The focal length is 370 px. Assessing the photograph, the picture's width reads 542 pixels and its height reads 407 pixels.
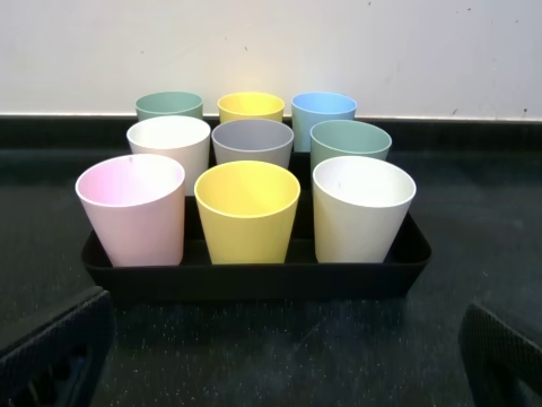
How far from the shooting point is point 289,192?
27.7cm

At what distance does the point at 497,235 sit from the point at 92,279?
0.369 meters

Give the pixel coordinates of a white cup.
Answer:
(363, 209)

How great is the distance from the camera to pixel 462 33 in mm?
434

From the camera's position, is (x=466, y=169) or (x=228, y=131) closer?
(x=228, y=131)

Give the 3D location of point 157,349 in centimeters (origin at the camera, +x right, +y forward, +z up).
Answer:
(-7.7, 24.6, -9.9)

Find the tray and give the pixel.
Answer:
(254, 278)

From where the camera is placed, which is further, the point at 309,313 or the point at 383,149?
the point at 383,149

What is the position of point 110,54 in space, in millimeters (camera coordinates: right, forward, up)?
(-188, 424, 174)

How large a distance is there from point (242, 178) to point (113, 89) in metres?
0.260

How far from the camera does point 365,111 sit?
18.73 inches

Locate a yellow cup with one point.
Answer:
[247, 211]

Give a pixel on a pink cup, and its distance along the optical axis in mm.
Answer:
[131, 209], 246 mm

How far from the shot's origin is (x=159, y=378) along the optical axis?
0.749ft

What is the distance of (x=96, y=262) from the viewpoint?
28.0 cm

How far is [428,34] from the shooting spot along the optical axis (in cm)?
43.1

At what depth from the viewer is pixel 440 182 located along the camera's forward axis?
44.3 centimetres

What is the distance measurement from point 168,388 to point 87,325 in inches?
6.40

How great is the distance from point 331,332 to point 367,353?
0.028m

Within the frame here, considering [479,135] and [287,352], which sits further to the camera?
[479,135]

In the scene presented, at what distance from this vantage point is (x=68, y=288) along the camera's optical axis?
28.9cm
